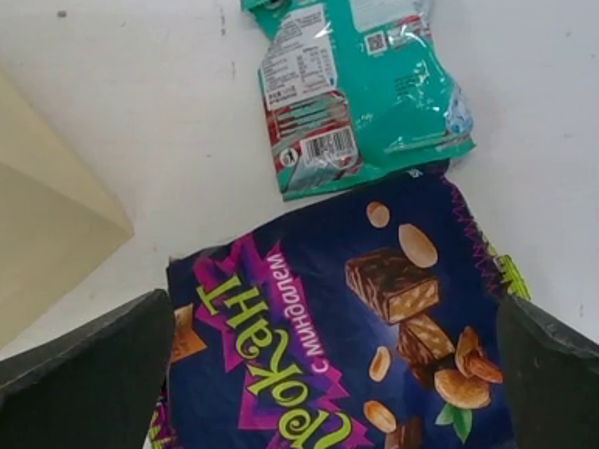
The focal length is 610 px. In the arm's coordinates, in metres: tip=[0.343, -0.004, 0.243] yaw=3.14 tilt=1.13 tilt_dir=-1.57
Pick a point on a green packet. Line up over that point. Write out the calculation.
Green packet: pixel (360, 97)
Going straight down, the gripper lands at: (350, 354)
Offset right in the image ≈ 0.004 m
Offset up in the image ≈ 0.158 m
Image right, in the arm's axes = (cos(yaw), sin(yaw)) = (cos(3.14), sin(3.14)) = (-1.000, 0.002)
Image up, in the arm's axes = (-sin(yaw), cos(yaw)) = (-0.002, -1.000)
Move = offset right × image right + offset up × image up = 0.004 × (-1.000, 0.002) + 0.158 × (-0.002, -1.000) = (-0.004, -0.158) m
New position = tip + move = (0.343, -0.004) + (-0.004, -0.158) = (0.339, -0.162) m
Length of the move = √((-0.004)² + (-0.158)²) = 0.158 m
Lined up already (within 0.02 m)? 0.158 ≥ 0.02, so no
